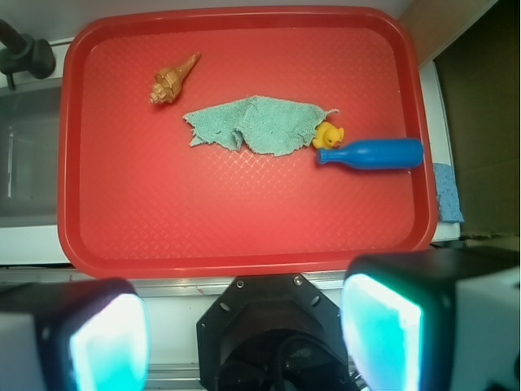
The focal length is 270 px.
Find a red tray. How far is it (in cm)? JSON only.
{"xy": [244, 265], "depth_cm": 27.9}
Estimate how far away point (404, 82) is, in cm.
31.0
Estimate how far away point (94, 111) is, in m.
0.31
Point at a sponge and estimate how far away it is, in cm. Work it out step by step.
Location: (446, 194)
Edges: (445, 164), (452, 222)
Size in pixels = √((452 − 445)² + (222 − 164)²) = 58 px
True size ≈ 6.7 cm
Distance = focal length × true size / size in pixels = 270 × 6.7 / 58 = 31.2 cm
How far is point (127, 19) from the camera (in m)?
0.31
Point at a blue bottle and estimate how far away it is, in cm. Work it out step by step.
Location: (372, 154)
Edges: (317, 156), (423, 153)
Size in pixels = √((423 − 317)² + (156 − 153)²) = 106 px
True size ≈ 11.8 cm
Distance = focal length × true size / size in pixels = 270 × 11.8 / 106 = 30.1 cm
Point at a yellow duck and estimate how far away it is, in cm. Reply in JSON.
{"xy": [329, 135], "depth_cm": 29.1}
